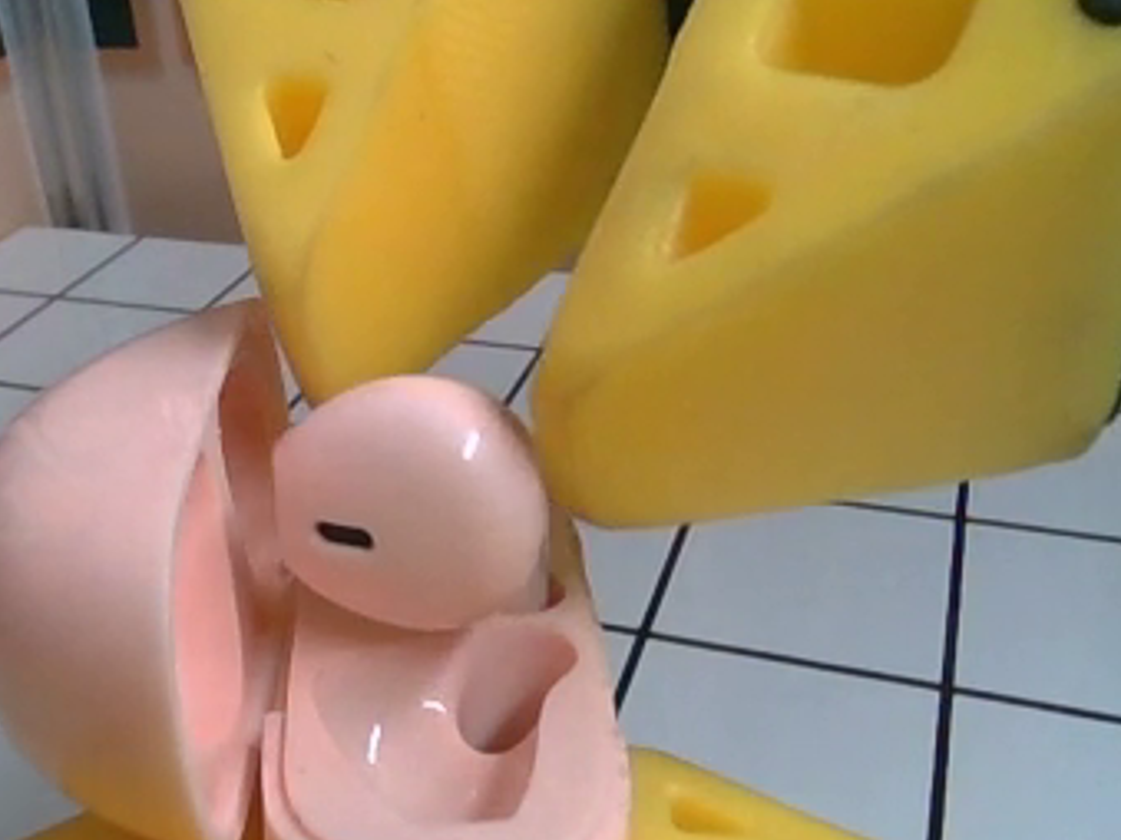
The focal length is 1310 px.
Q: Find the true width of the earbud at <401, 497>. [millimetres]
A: 16 mm.
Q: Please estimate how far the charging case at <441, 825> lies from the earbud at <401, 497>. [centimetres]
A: 1.8 cm.
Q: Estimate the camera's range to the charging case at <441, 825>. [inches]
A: 2.8 in.
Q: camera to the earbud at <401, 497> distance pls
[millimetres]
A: 74 mm.
